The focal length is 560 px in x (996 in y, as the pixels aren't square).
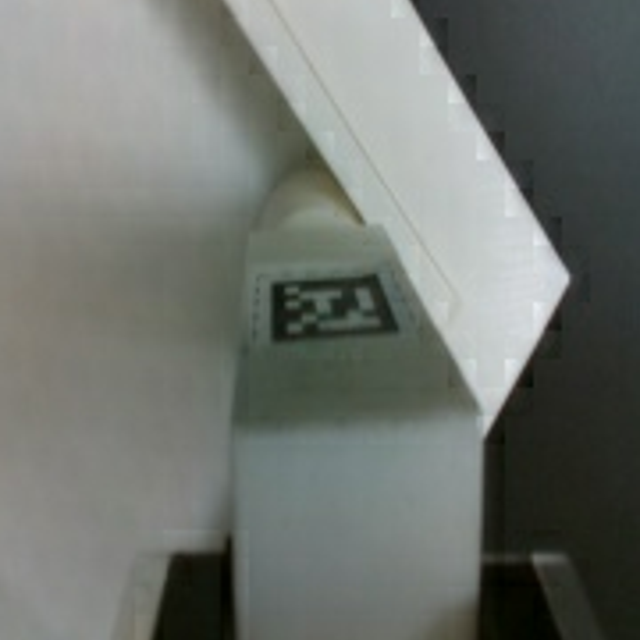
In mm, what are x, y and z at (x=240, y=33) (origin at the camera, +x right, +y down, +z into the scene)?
(-21, -43, 148)

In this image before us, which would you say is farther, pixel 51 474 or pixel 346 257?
pixel 51 474

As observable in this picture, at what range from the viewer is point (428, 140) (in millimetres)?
131

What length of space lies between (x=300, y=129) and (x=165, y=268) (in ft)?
0.145

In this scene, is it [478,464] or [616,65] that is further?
[616,65]

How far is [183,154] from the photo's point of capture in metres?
0.153

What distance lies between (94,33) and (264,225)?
52mm

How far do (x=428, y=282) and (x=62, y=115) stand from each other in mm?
99

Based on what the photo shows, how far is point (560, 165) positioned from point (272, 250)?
101mm

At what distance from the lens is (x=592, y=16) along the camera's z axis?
0.518 feet

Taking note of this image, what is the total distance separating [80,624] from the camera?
0.587 feet

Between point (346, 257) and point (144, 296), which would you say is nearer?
point (346, 257)

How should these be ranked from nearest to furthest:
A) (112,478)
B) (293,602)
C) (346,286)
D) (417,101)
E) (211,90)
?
(293,602) < (346,286) < (417,101) < (211,90) < (112,478)

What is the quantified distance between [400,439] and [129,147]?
4.31 inches

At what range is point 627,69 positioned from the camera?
0.531ft

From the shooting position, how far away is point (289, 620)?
69mm

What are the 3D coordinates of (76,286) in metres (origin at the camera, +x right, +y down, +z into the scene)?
(-0.068, -0.005, 0.157)

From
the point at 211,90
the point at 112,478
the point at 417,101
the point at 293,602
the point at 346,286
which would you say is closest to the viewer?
the point at 293,602

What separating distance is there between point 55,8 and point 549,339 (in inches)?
5.94

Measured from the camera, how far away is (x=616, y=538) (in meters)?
0.192

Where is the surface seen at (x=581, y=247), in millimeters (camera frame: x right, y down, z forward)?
(79, -12, 171)

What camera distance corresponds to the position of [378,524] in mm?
68

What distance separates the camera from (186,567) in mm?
79
